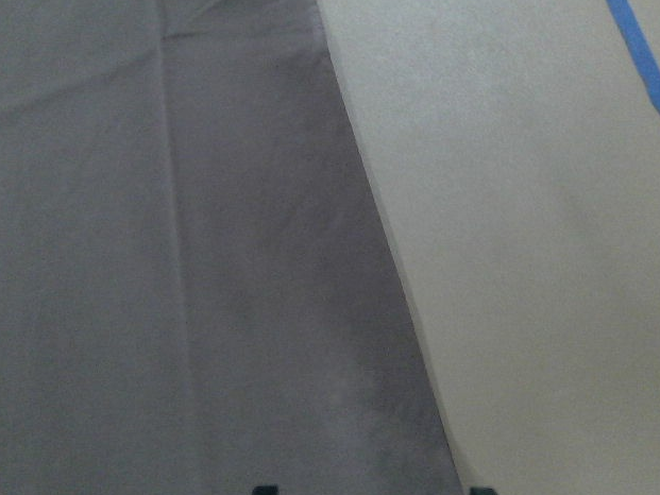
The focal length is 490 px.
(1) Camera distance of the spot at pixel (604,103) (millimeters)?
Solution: approximately 255 millimetres
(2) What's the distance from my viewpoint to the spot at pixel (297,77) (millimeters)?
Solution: approximately 300 millimetres
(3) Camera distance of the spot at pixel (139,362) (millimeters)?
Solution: approximately 291 millimetres
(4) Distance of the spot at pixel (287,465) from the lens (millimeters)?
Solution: approximately 261 millimetres
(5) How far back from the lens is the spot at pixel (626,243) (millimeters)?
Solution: approximately 242 millimetres
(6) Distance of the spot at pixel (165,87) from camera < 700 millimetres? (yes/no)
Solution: yes
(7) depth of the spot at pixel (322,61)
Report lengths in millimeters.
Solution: approximately 298 millimetres
